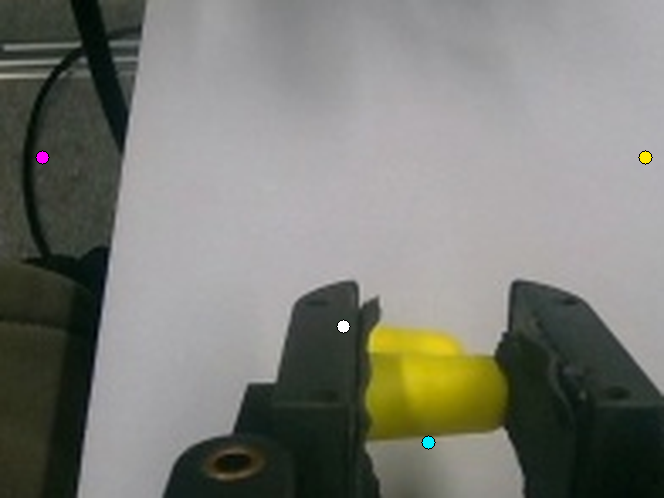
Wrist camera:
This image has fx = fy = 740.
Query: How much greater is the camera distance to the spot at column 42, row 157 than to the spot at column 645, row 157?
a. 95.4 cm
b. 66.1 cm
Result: a
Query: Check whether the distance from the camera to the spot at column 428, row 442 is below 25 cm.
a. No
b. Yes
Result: b
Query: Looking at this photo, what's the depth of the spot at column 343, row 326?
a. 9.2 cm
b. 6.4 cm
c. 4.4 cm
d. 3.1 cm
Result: a
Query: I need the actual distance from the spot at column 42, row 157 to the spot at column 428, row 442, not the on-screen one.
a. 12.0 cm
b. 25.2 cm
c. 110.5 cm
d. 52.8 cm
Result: c
